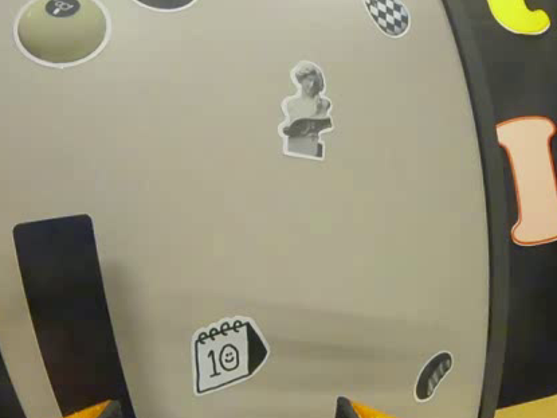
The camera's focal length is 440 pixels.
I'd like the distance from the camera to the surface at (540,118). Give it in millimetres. 836 millimetres
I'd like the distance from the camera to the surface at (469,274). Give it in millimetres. 326 millimetres
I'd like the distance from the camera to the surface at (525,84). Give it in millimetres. 841 millimetres
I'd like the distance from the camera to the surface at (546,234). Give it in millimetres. 829 millimetres
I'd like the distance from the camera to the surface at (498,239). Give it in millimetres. 339 millimetres
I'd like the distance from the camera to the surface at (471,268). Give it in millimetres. 328 millimetres
